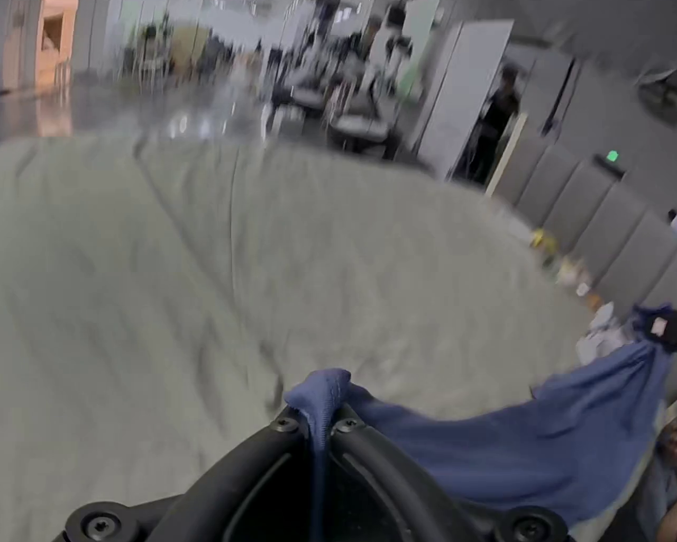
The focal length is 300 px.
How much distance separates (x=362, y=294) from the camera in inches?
17.41

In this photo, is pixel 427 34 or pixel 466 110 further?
pixel 427 34

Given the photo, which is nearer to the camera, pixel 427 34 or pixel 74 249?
pixel 74 249

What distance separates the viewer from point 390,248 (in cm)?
57.7

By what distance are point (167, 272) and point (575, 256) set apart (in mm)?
1165

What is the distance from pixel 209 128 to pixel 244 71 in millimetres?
3940

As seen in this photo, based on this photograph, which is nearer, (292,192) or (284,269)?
(284,269)

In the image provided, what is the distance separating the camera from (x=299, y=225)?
0.538m

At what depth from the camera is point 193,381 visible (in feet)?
0.842

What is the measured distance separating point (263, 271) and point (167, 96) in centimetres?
474.9

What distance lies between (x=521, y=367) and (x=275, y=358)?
0.391 m

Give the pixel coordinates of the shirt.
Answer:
[523, 447]

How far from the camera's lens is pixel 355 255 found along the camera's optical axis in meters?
0.519

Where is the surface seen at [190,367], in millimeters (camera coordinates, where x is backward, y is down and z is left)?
(-267, 96, 147)

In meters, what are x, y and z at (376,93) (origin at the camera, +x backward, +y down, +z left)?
(-2.570, -1.696, -0.390)

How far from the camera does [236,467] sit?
0.064 meters

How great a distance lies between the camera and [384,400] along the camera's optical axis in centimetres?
31.2

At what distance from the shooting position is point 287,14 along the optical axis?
4.757 meters
